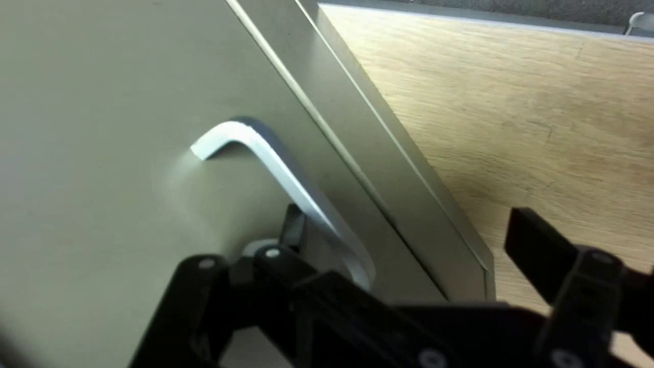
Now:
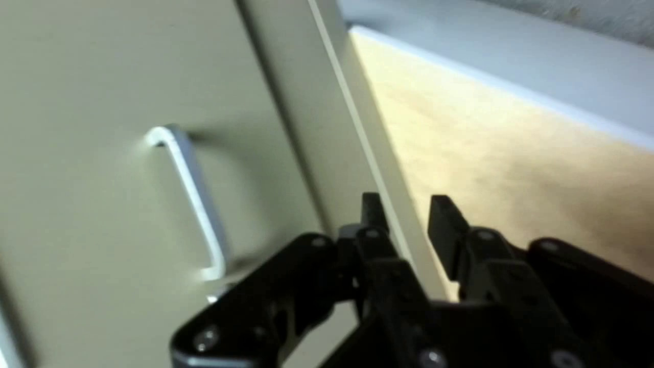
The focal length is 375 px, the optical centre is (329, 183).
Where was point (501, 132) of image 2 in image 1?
[519, 68]
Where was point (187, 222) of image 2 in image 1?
hidden
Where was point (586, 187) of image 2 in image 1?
[617, 96]
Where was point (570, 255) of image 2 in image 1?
on the gripper
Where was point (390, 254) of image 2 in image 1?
on the gripper
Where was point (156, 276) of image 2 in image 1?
hidden
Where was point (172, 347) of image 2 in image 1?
on the gripper
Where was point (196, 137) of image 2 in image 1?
hidden
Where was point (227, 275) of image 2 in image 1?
hidden
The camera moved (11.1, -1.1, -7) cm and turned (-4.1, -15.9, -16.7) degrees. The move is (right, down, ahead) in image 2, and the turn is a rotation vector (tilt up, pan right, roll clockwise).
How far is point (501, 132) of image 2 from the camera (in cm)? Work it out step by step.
In image 1: (519, 68)
Lens distortion: small
Without the rotation = (519, 68) rotated by (4.1, 15.9, 16.7) degrees = (721, 101)
Parallax in x = 721 - 501 = 220 px
Pixels from centre = 721 - 329 = 392 px
Depth = (focal length * move right - pixels from centre * move ahead) / parallax = (375 * 11.1 - 392 * (-7)) / 220 = (4162.5 - (-2744)) / 220 = 6906.5 / 220 = 31.4 cm
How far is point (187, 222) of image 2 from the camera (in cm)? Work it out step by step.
In image 1: hidden, so can't triangulate
Depth by eye ~ 22.8 cm
